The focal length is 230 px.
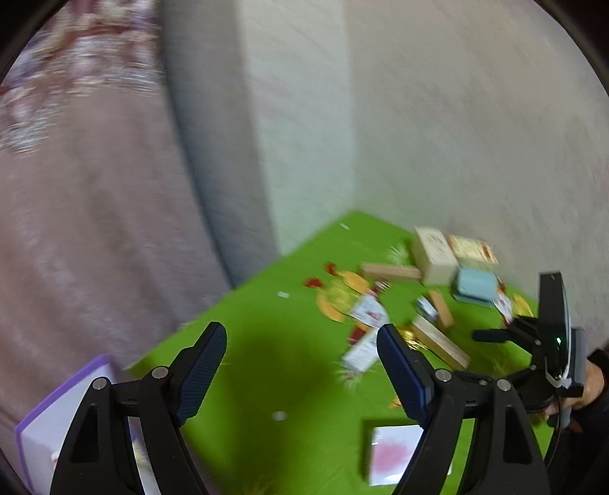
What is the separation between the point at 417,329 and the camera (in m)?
0.287

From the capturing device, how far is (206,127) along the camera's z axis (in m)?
0.366

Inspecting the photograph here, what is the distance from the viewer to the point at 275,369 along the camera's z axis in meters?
0.284

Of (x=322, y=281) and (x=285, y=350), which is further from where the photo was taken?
(x=322, y=281)

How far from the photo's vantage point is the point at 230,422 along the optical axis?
23.0 centimetres

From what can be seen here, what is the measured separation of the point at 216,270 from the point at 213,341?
1.680 ft

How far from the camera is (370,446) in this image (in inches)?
7.70

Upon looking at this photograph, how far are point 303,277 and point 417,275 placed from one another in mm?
199

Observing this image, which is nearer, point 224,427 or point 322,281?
point 224,427

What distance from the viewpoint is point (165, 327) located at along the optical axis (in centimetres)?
53.8

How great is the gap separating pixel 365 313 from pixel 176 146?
458mm

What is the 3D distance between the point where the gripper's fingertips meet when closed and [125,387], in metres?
0.097

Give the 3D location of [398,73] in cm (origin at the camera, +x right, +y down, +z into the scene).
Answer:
(17.1, -32.9, 28.4)

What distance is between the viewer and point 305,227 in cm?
46.8

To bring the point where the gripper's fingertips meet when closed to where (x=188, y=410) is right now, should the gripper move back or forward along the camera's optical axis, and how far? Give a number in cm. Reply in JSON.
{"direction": "back", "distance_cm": 6.8}

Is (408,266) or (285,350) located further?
(408,266)

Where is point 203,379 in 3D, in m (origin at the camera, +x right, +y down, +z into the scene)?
(-0.039, 0.047, 0.079)

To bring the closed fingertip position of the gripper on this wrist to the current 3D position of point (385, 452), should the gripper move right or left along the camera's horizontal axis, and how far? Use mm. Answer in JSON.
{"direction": "right", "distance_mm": 90}

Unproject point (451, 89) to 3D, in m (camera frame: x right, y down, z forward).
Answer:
(0.244, -0.277, 0.241)

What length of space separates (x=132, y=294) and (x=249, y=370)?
35.6cm

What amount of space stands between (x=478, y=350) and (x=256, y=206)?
0.438 m

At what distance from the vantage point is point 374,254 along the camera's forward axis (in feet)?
1.427

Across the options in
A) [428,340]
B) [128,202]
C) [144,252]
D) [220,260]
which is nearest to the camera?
[428,340]

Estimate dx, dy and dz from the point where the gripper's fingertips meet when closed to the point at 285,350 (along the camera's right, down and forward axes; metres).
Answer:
(-0.020, 0.088, 0.175)

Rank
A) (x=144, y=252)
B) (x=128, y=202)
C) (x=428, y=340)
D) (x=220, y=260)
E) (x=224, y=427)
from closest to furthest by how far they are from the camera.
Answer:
(x=224, y=427)
(x=428, y=340)
(x=128, y=202)
(x=144, y=252)
(x=220, y=260)

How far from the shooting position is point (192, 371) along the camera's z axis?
0.072m

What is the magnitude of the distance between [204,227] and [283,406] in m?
0.409
